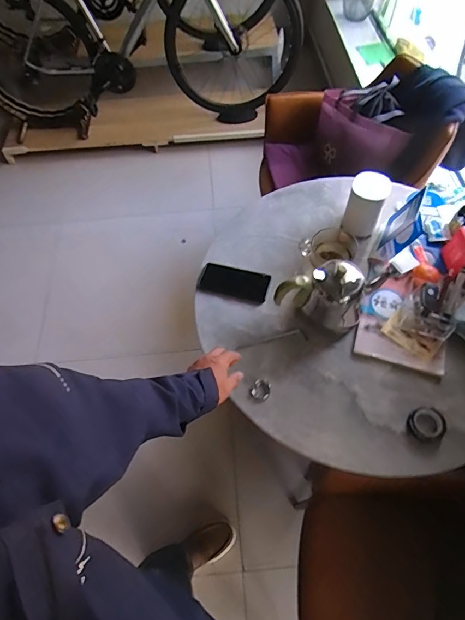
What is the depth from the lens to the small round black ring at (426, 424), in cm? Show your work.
Edges: (405, 425), (446, 425)
Real size parallel to the image plane ≈ 8.0 cm
Size in the image = 446 - 405 = 41 px
Focal length ≈ 410 px
Distance = focal length · real size / size in the image = 410 · 8.0 / 41 = 80.0 cm
